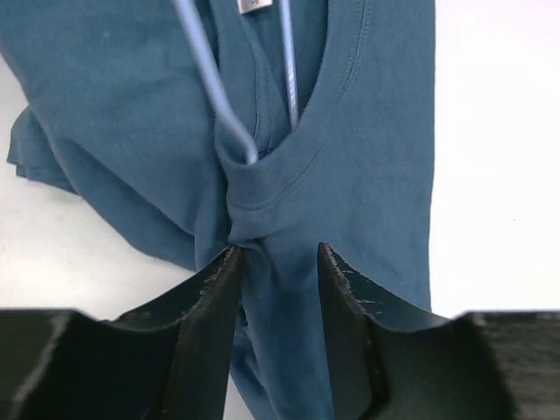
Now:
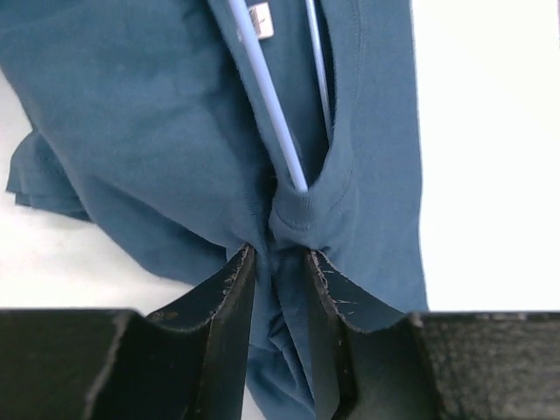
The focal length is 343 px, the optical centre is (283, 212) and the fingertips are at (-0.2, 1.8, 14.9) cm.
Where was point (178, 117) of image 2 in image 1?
[164, 90]
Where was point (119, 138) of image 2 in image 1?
[97, 109]
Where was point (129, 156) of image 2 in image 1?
[107, 129]
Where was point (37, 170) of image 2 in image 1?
[32, 141]
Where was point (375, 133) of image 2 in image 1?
[374, 117]
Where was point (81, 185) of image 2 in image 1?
[63, 156]
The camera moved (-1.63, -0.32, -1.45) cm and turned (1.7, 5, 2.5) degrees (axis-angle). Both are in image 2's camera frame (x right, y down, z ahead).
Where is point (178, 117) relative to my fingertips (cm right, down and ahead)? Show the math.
Same point in image 1: (164, 90)
Lens distortion: small
With the camera's turn undone = (164, 90) rotated by (-1.7, -5, -2.5) degrees = (126, 103)
Parallax in x = 126 - 178 = -52 px
Pixels from centre = 126 - 283 = -157 px
Depth = (focal length · move right - pixels from centre · move ahead) / parallax = (343 · (-1.63) - (-157) · (-1.45)) / (-52) = (-559.09 - 227.65) / (-52) = -786.74 / (-52) = 15.1 cm
Right of the camera = (x - centre x) · depth / focal length = (178 - 283) · 15.1 / 343 = -4.6 cm
Down from the camera = (y - centre y) · depth / focal length = (117 - 212) · 15.1 / 343 = -4.2 cm
From the fingertips = (right, down, depth) - fingertips = (-4.6, -4.2, 15.1) - (-0.2, 1.8, 14.9) = (-4.4, -6.0, 0.2) cm
Between the fingers? no
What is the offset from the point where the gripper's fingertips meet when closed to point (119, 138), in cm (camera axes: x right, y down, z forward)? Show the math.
Same point in image 1: (97, 109)
Lens distortion: small
With the camera's turn undone = (97, 109) rotated by (-1.7, -5, -2.5) degrees = (54, 124)
Parallax in x = 54 - 119 = -65 px
Pixels from centre = 54 - 283 = -229 px
Depth = (focal length · move right - pixels from centre · move ahead) / parallax = (343 · (-1.63) - (-229) · (-1.45)) / (-65) = (-559.09 - 332.05) / (-65) = -891.14 / (-65) = 13.7 cm
Right of the camera = (x - centre x) · depth / focal length = (119 - 283) · 13.7 / 343 = -6.6 cm
Down from the camera = (y - centre y) · depth / focal length = (138 - 212) · 13.7 / 343 = -3.0 cm
From the fingertips = (right, down, depth) - fingertips = (-6.6, -3.0, 13.7) - (-0.2, 1.8, 14.9) = (-6.4, -4.8, -1.2) cm
Between the fingers? no
